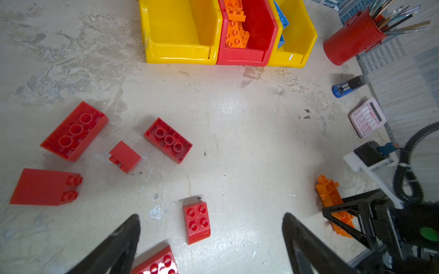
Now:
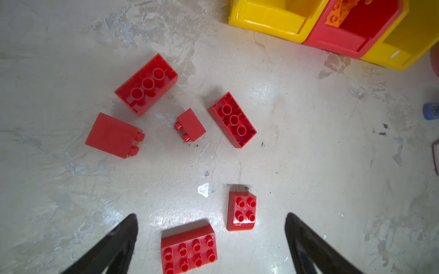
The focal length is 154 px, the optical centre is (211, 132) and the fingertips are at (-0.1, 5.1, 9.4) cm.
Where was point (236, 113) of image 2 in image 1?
[170, 134]
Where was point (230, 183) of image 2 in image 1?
[182, 198]
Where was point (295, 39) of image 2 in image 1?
[210, 62]
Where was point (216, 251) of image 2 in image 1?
[177, 269]
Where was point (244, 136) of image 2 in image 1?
[181, 151]
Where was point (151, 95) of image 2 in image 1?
[82, 139]
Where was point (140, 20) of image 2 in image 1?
[63, 76]
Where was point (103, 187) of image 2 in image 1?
[42, 244]
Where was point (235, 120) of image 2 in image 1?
[170, 139]
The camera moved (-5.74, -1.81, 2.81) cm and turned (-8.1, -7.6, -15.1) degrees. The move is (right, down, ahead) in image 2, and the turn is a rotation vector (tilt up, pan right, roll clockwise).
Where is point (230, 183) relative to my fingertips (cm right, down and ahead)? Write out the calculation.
Match in image 1: (182, 198)
Lens distortion: small
With the camera's turn undone = (182, 198) rotated by (8.1, 7.6, 15.1) degrees = (191, 166)
Shift in x = 191 - 230 = -39 px
Pixels from centre = 191 - 211 = -20 px
Depth = (focal length · move right - pixels from centre · move ahead) / shift = (154 · (-5.74) - (-20) · 2.81) / (-39) = (-883.96 - (-56.2)) / (-39) = -827.76 / (-39) = 21.2 cm
Right of the camera ≈ 2.7 cm
Down from the camera ≈ 6.7 cm
From the fingertips = (right, down, depth) - fingertips = (2.7, 6.7, 21.2) - (-0.1, 5.1, 9.4) = (2.8, 1.6, 11.8) cm
Between the fingers? no
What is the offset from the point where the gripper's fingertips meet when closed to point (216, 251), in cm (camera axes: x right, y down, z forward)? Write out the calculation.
Match in image 1: (177, 269)
Lens distortion: small
With the camera's turn undone = (177, 269) rotated by (8.1, 7.6, 15.1) degrees = (173, 222)
Shift in x = 173 - 216 = -43 px
Pixels from centre = 173 - 211 = -38 px
Depth = (focal length · move right - pixels from centre · move ahead) / shift = (154 · (-5.74) - (-38) · 2.81) / (-43) = (-883.96 - (-106.78)) / (-43) = -777.18 / (-43) = 18.1 cm
Right of the camera ≈ 0.6 cm
Down from the camera ≈ 13.1 cm
From the fingertips = (right, down, depth) - fingertips = (0.6, 13.1, 18.1) - (-0.1, 5.1, 9.4) = (0.7, 8.0, 8.7) cm
Between the fingers? no
